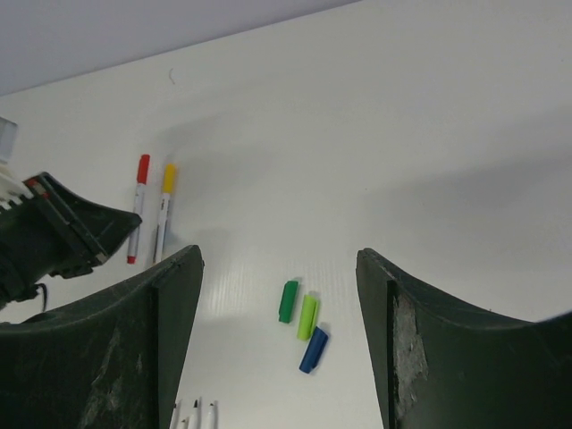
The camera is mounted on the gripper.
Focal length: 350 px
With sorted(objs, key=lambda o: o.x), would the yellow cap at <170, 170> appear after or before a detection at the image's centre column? before
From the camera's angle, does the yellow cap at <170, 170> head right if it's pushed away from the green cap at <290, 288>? no
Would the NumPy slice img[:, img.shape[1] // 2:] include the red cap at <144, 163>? no
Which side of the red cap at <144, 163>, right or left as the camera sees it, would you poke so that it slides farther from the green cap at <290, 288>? right
